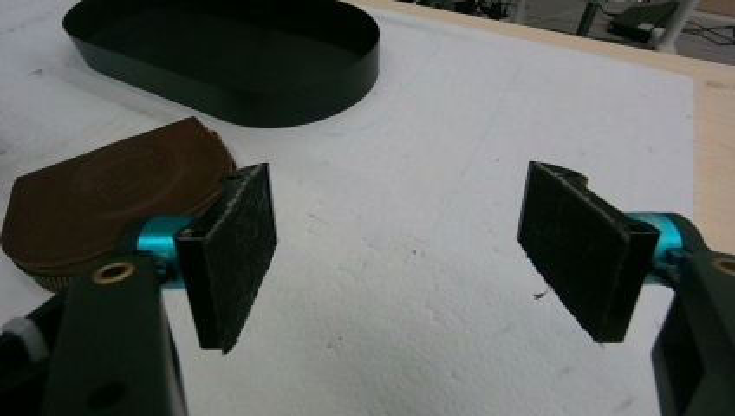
Report the point-to-point distance between the spot at pixel (683, 103) and the spot at pixel (576, 361). Report lengths in m.
=> Around 0.232m
Give me the range from the camera to the pouch near (113, 200). Report lengths in m.
=> Around 0.186m
Which has the larger distance to the camera, the spot at pixel (683, 103) or the spot at pixel (576, 361)?
=> The spot at pixel (683, 103)
quick q: the spot at pixel (647, 234) under 0.2m from the cam? True or false?
=> True
Depth of the spot at pixel (586, 283) from the viewer? Report lengths in m.
=> Around 0.085m
Depth reading at the spot at pixel (517, 18)? Report lengths in m.
=> Around 1.591m
What's the depth to the spot at pixel (186, 361)? Report lengths in m.
=> Around 0.159m
How much distance separates the camera from the spot at pixel (444, 212)? Report lengths in m.
=> Around 0.210m
